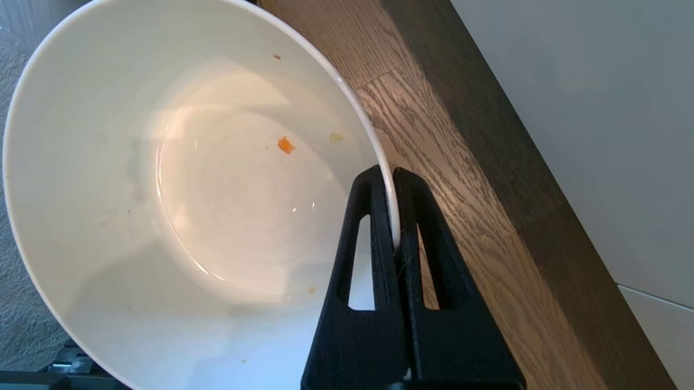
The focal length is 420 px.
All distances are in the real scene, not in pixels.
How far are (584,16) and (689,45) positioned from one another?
0.090 meters

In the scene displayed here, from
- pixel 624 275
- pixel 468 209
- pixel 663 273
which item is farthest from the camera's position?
pixel 468 209

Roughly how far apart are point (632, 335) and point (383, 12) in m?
0.639

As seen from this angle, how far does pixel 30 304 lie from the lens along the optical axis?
2.068 feet

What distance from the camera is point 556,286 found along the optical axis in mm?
641

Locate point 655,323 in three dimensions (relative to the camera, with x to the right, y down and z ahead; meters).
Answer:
(0.363, 0.151, 0.480)

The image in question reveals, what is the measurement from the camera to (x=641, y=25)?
289 mm

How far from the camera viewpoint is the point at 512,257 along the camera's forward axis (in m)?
0.640

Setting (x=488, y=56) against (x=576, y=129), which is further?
(x=488, y=56)

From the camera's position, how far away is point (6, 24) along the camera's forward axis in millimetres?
646

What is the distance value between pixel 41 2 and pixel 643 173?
83.4 cm

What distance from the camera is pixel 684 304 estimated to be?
409 mm

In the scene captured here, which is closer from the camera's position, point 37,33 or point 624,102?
point 624,102

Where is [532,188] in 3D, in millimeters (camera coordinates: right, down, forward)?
(287, -10, 640)

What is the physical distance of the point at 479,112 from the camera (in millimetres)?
644

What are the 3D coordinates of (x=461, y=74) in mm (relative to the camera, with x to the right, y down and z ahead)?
(178, -188, 646)

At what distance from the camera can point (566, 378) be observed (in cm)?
64.0

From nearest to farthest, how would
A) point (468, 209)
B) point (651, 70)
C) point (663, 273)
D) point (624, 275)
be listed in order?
point (651, 70), point (663, 273), point (624, 275), point (468, 209)

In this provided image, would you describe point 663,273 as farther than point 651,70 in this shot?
Yes

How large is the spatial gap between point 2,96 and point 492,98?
74.9cm

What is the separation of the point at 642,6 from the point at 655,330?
396mm

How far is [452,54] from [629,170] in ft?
1.126

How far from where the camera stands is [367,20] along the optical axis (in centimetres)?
64.9
